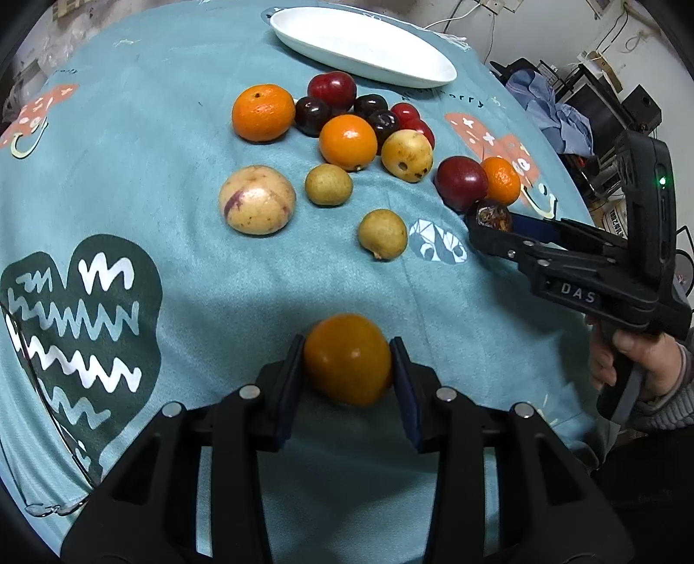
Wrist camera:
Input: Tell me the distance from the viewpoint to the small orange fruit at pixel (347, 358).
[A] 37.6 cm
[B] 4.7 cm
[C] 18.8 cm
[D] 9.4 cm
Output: [D] 9.4 cm
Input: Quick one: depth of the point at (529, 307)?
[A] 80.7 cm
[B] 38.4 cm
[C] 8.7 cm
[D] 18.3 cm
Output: [D] 18.3 cm
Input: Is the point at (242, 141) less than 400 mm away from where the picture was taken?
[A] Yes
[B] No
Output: [A] Yes
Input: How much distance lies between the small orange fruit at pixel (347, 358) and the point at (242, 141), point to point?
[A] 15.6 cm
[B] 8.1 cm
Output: [A] 15.6 cm
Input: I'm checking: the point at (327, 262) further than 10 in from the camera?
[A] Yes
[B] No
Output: [B] No
